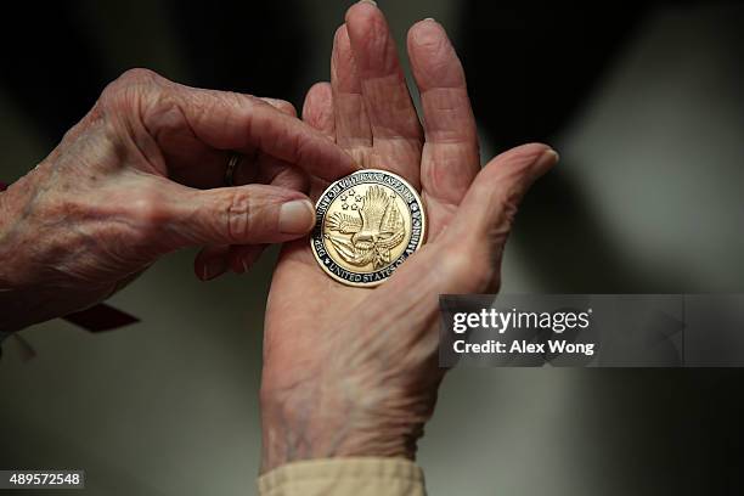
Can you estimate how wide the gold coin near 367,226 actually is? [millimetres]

44

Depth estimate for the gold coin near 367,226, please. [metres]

0.425

